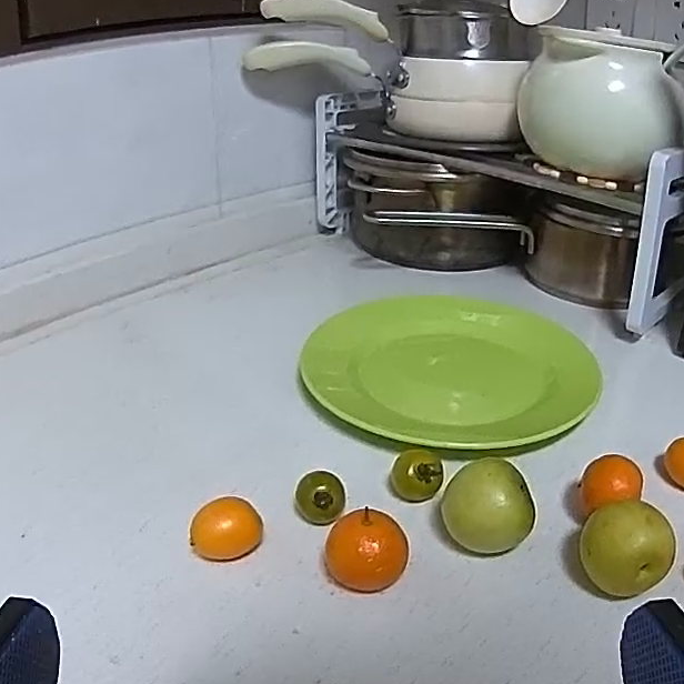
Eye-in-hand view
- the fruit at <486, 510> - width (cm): 4.6
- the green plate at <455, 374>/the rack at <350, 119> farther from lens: rack
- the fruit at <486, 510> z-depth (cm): 33.2
